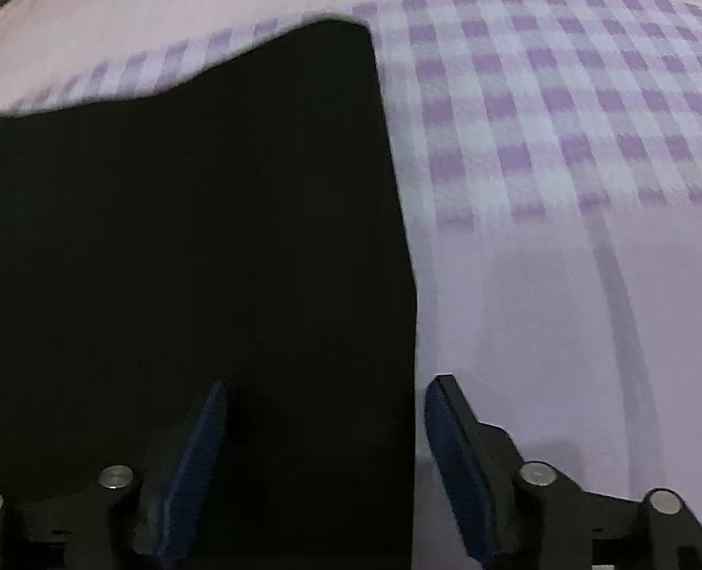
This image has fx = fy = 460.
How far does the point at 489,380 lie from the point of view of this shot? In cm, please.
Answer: about 12.9 cm
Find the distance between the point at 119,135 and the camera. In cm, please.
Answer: about 17.4 cm
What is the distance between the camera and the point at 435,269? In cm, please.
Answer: about 14.4 cm
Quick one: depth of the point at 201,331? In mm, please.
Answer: about 125 mm
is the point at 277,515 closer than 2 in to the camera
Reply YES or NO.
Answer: NO
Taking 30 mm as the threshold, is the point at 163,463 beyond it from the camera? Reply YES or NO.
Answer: YES
